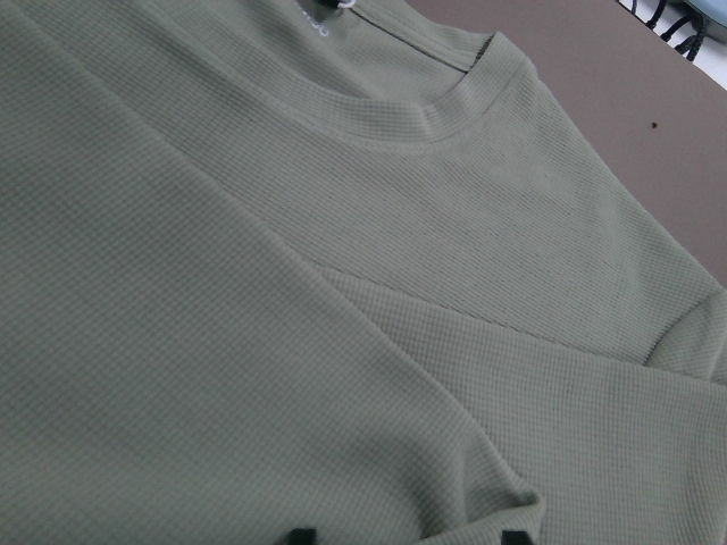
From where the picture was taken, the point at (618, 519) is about 0.203 m away.
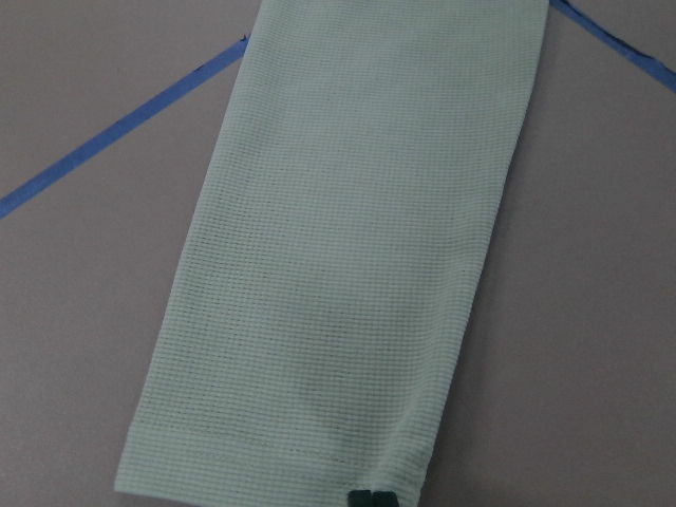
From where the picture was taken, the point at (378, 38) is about 0.250 m away.
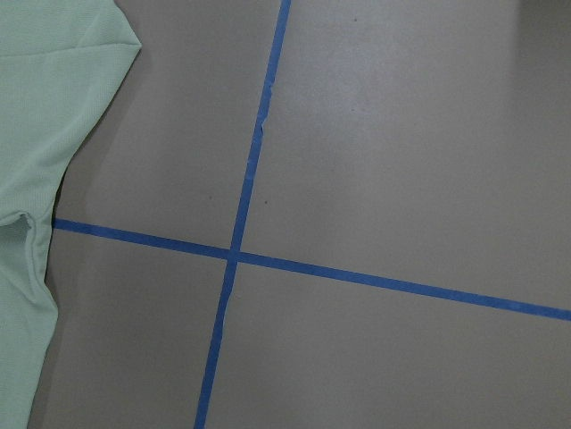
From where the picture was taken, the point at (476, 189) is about 0.416 m away.
